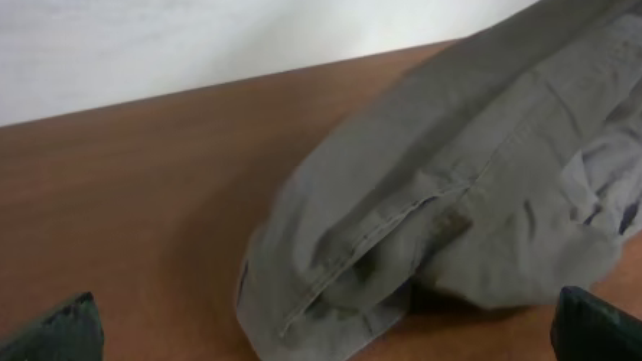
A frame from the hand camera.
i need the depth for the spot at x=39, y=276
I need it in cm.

About 39.0 centimetres

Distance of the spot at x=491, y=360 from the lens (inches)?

About 13.3 inches

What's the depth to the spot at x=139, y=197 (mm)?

About 463 millimetres

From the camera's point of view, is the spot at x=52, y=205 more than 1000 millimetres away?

Nope

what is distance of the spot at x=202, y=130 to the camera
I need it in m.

About 0.549 metres

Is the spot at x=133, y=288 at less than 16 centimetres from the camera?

Nope

